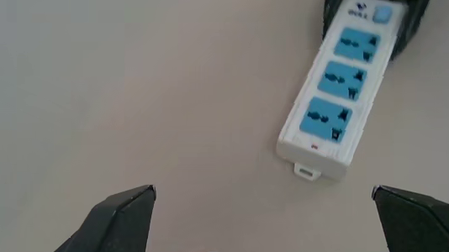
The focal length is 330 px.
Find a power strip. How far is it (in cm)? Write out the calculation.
Position in the image: (320, 134)
Opposite edges: (308, 73), (373, 99)
Span in the image = √((373 − 308)² + (99 − 73)²) = 70 px
Actual span ≈ 5.4 cm
Distance = focal length × actual span / span in the image = 330 × 5.4 / 70 = 25.5 cm
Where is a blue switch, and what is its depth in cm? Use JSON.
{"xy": [382, 14], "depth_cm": 27.8}
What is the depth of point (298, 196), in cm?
26.0
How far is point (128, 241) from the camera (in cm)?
7.9
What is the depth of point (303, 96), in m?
0.258
